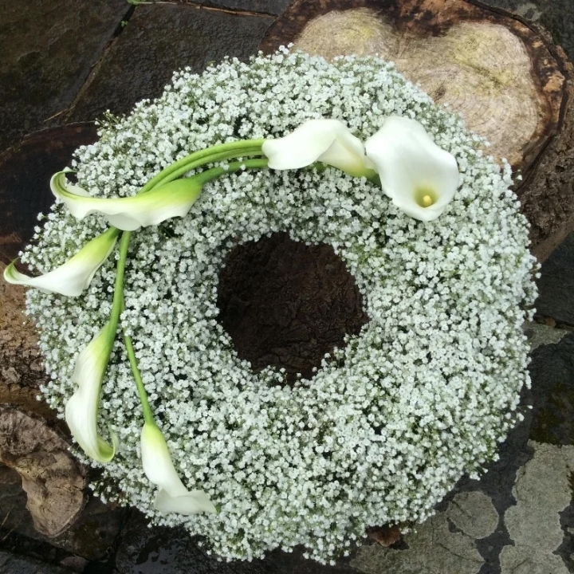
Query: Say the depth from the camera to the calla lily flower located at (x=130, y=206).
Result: 735 millimetres
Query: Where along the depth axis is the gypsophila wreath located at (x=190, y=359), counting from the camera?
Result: 831 millimetres
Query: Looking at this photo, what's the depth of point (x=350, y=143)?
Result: 744 millimetres
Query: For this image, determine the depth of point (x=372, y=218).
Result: 819 millimetres
